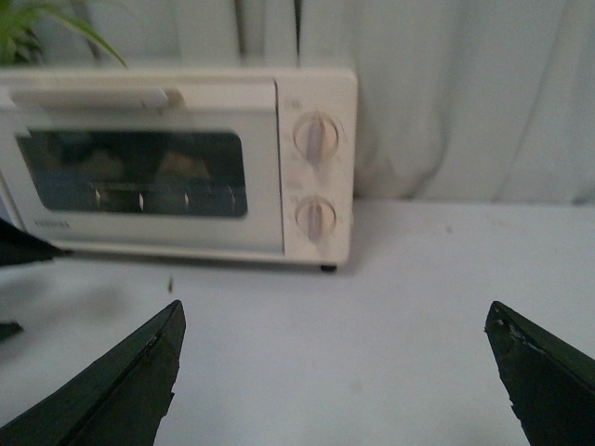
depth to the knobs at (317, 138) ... 298mm
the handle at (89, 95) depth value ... 303mm
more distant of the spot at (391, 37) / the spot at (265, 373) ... the spot at (391, 37)
